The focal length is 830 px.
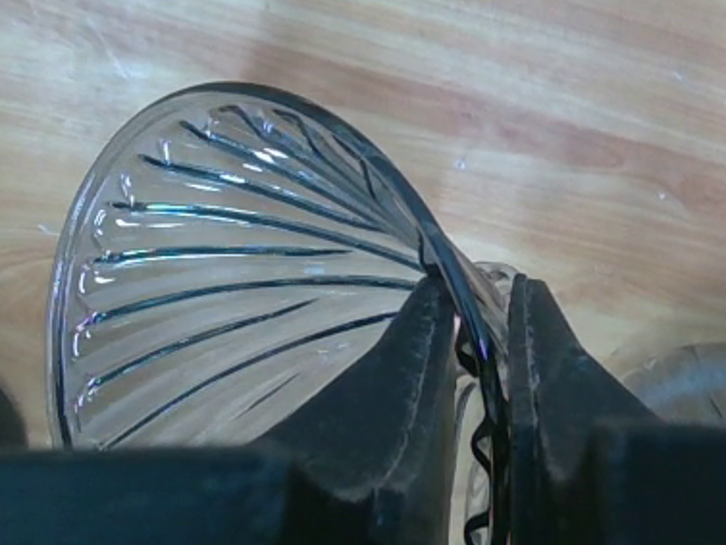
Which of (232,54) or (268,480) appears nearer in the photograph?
(268,480)

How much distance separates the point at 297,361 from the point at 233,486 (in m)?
0.14

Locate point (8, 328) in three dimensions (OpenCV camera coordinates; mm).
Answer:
(-110, 17, 278)

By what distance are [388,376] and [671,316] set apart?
0.698 feet

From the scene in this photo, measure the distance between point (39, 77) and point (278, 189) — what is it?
0.11 m

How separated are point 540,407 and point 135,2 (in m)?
0.19

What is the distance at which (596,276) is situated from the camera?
276 mm

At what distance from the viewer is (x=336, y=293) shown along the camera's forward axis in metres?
0.18

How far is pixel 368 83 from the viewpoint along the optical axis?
24.8 centimetres

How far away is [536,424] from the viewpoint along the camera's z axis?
0.270ft

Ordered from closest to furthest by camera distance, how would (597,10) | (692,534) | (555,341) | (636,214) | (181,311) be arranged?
(692,534) < (555,341) < (181,311) < (597,10) < (636,214)

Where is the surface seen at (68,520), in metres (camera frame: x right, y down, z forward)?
(-0.011, 0.010, 0.035)

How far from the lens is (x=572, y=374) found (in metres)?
0.10

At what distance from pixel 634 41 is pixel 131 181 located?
6.14 inches

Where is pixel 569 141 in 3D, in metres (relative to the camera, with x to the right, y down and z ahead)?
(0.066, -0.042, 0.256)

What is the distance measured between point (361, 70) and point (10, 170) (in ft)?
0.35

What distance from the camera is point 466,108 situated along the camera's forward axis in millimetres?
251

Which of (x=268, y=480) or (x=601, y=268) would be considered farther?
(x=601, y=268)

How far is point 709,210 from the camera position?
267 millimetres

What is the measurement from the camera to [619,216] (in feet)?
0.88

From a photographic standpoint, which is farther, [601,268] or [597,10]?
[601,268]

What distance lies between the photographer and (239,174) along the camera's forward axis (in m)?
0.17

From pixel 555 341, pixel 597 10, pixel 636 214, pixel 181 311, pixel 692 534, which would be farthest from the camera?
pixel 636 214
